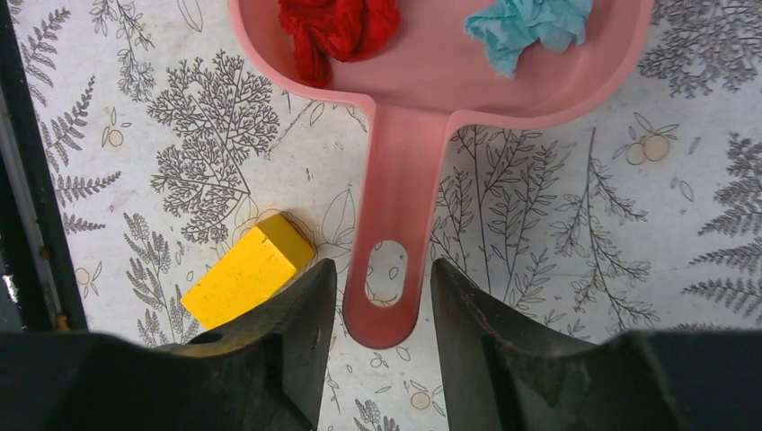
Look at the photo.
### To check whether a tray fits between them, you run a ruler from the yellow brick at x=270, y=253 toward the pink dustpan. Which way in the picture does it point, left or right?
right

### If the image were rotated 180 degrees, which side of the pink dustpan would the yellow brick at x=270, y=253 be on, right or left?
right

